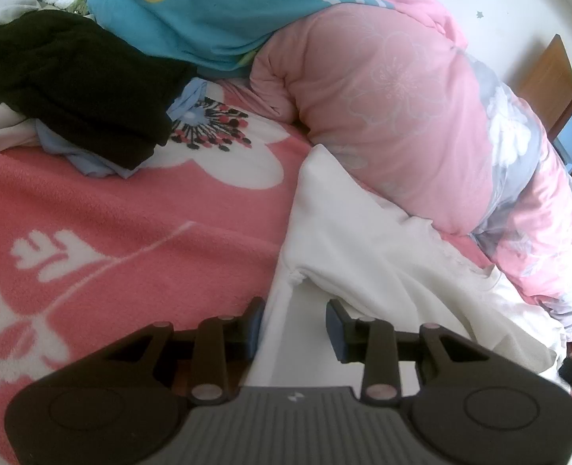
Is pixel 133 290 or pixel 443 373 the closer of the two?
pixel 443 373

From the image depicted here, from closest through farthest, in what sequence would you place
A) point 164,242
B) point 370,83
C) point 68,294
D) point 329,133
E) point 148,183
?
1. point 68,294
2. point 164,242
3. point 148,183
4. point 370,83
5. point 329,133

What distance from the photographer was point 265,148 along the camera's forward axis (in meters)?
0.297

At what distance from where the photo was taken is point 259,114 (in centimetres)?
35.0

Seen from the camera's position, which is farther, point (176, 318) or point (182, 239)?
point (182, 239)

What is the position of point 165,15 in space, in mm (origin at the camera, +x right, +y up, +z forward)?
(-140, 250, 251)

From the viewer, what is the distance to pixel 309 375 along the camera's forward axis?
0.414 ft

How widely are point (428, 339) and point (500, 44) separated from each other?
8.672ft

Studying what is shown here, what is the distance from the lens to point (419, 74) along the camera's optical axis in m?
0.271

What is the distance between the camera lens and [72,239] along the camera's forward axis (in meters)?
0.117

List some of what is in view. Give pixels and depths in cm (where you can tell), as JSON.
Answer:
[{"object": "pink flowered blanket", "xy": [114, 220], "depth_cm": 13.5}, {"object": "turquoise striped garment", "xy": [221, 10], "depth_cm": 25.1}, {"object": "white garment", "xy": [371, 251]}, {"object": "black garment", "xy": [75, 85], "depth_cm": 13.6}, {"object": "wooden door", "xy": [550, 81]}]

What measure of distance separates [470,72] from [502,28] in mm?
2287

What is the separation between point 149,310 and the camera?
0.379 feet

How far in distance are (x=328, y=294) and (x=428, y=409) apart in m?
0.121

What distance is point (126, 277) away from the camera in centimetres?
12.1

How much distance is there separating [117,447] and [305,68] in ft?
1.154

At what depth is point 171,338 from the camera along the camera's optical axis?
0.085 metres

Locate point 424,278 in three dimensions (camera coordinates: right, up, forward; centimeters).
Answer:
(10.4, -3.4, 20.2)
